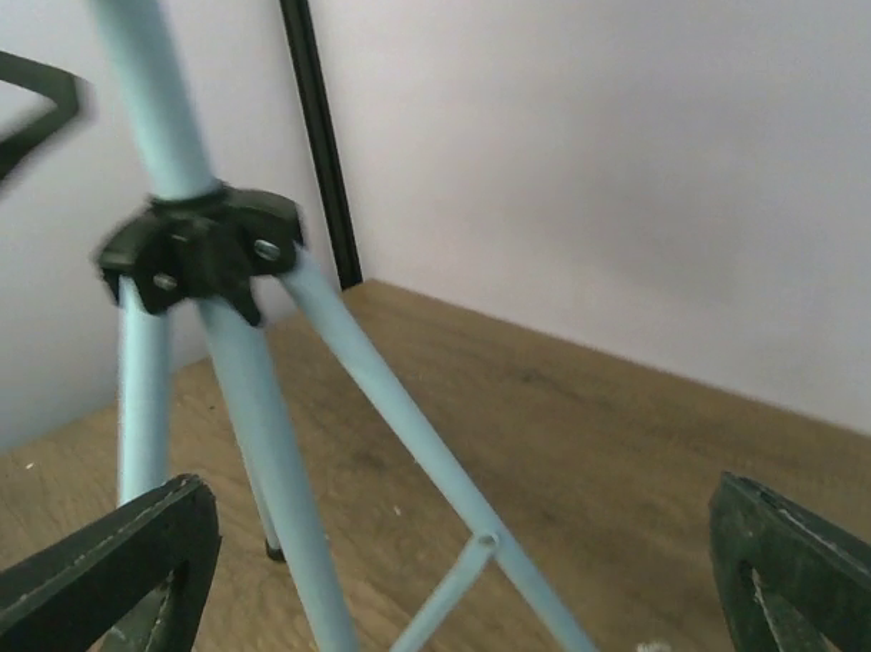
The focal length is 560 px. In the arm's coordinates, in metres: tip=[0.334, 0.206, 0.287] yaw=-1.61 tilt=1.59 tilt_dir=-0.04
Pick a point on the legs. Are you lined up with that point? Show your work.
Legs: pixel (386, 395)
Where the gripper would land, going straight down: below the image
Gap right in the image ≈ -0.034 m
Gap up in the image ≈ 0.105 m
Image right, in the arm's axes = (cos(yaw), sin(yaw)) = (cos(-1.61), sin(-1.61)) = (-0.039, -0.999)
Image up, in the arm's axes = (-sin(yaw), cos(yaw)) = (0.999, -0.039)
Move = gap right * image right + gap up * image up = -0.034 * (-0.039, -0.999) + 0.105 * (0.999, -0.039) = (0.106, 0.030) m
Target = tip + move = (0.334, 0.206) + (0.106, 0.030) = (0.440, 0.236) m
Distance to move = sqrt(0.106^2 + 0.030^2) = 0.110 m
Lined up (within 0.02 m)? 0.110 >= 0.02, so no
